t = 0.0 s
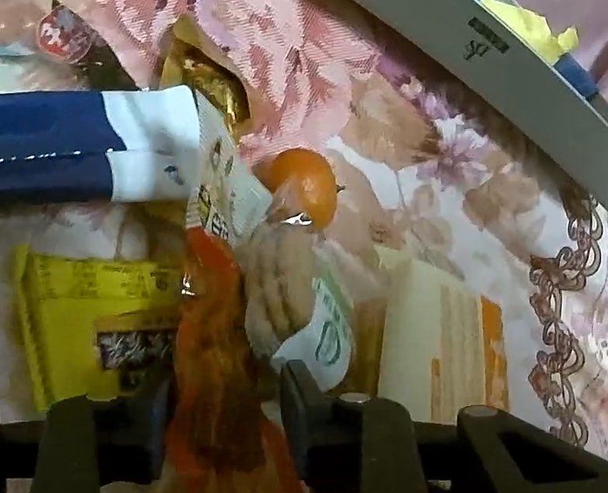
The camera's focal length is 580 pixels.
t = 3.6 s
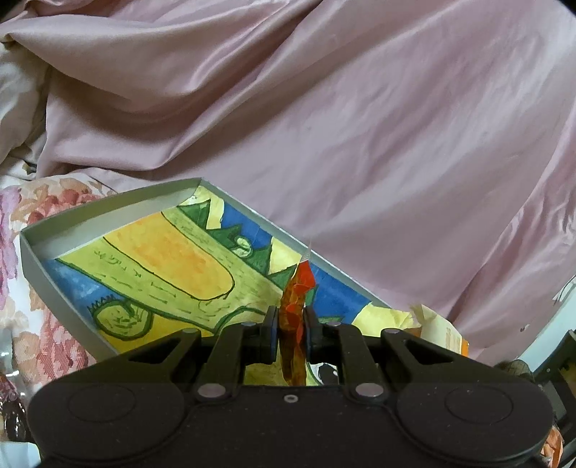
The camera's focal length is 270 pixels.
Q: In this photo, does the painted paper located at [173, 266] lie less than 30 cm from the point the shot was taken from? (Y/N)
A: Y
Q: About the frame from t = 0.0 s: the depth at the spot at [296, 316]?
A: Around 14.8 cm.
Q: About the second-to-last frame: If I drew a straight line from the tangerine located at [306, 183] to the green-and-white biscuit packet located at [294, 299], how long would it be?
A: Best guess: 8.7 cm.
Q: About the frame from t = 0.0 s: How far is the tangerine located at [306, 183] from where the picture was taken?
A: The tangerine located at [306, 183] sits about 22.8 cm away.
